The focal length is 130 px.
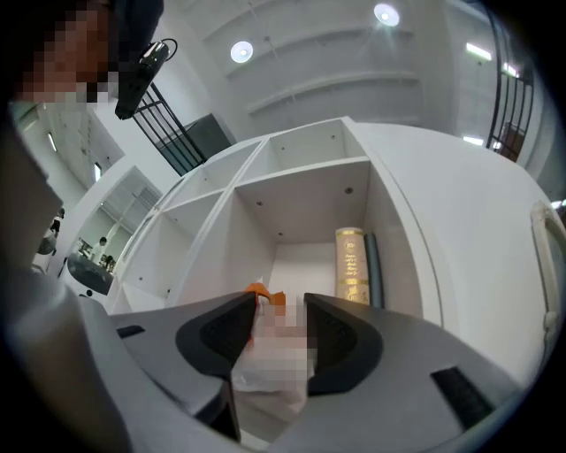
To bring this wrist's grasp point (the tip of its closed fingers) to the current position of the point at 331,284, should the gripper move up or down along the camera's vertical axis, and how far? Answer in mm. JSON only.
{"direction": "down", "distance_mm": 91}

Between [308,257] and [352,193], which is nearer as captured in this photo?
[352,193]

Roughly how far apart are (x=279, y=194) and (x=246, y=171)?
11.5 centimetres

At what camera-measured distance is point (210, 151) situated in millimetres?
2699

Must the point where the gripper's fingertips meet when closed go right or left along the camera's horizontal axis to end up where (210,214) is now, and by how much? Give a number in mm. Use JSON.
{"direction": "left", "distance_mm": 132}

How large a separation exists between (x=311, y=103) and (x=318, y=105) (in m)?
0.185

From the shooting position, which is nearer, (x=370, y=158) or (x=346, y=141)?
(x=370, y=158)

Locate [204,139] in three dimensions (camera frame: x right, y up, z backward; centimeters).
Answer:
(-182.6, 201.3, -252.8)

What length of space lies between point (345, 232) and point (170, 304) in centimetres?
28.6

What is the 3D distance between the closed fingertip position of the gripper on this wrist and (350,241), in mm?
144

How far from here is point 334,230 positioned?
315 millimetres

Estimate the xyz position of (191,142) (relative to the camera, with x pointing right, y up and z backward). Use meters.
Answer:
(-1.748, 1.580, -2.007)

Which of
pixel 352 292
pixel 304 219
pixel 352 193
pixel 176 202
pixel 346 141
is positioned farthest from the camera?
pixel 176 202

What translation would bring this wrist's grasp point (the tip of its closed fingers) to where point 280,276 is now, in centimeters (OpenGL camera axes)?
(0.1, -9.1, -25.4)

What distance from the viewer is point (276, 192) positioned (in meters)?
0.254

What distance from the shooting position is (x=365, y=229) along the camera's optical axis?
24.5cm

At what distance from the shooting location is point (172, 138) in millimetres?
1736

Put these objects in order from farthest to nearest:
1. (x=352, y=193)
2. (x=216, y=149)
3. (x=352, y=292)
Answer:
1. (x=216, y=149)
2. (x=352, y=193)
3. (x=352, y=292)

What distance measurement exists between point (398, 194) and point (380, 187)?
0.032 metres

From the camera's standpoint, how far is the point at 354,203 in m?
0.236

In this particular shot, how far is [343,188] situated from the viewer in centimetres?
21.7

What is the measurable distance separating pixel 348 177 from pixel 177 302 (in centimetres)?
31.4

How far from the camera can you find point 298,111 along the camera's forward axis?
8.975 ft

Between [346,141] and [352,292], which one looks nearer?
[352,292]

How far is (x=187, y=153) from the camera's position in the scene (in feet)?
6.700

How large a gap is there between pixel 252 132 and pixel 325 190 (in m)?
4.006

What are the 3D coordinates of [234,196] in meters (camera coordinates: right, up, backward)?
(-0.099, 0.059, -0.262)
